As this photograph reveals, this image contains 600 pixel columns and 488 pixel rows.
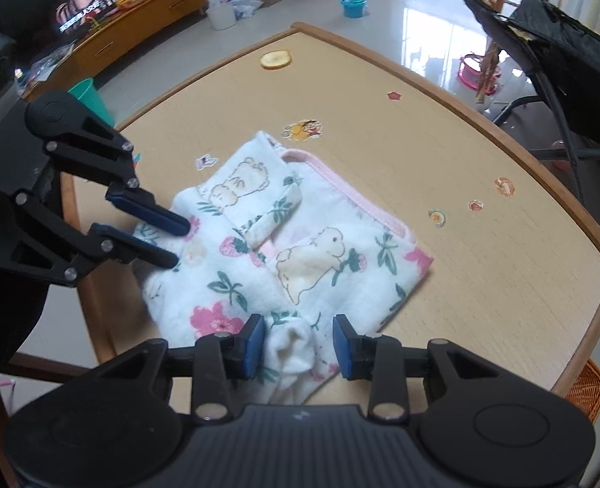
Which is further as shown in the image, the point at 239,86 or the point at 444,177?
the point at 239,86

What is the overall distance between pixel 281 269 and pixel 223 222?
48 millimetres

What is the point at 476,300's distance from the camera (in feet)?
0.595

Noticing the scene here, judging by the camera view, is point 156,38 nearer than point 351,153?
No

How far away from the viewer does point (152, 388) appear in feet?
0.198

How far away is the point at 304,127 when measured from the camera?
0.271 meters

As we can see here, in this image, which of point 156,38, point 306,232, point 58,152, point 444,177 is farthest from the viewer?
point 156,38

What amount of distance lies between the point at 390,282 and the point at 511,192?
0.486 feet

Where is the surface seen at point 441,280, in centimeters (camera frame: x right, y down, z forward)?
(9.8, 2.5, 19.2)

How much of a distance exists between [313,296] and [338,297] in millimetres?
15

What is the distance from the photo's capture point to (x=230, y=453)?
0.134 feet

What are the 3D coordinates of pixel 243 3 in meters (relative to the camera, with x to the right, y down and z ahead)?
(-0.341, -1.469, 1.385)

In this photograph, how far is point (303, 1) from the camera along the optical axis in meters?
1.478

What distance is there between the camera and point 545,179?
0.205 metres

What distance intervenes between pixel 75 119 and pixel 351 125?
0.749 feet

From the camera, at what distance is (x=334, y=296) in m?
0.176

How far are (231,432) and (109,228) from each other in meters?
0.143

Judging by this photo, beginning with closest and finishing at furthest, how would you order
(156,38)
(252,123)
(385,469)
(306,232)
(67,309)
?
(385,469) → (306,232) → (252,123) → (67,309) → (156,38)

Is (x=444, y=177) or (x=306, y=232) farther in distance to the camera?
(x=444, y=177)

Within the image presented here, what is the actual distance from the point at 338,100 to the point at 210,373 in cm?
28.4

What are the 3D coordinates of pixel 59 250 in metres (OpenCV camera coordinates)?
(-0.134, 0.002, 0.129)

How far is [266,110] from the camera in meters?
0.291

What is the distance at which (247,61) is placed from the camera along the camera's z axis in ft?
1.133
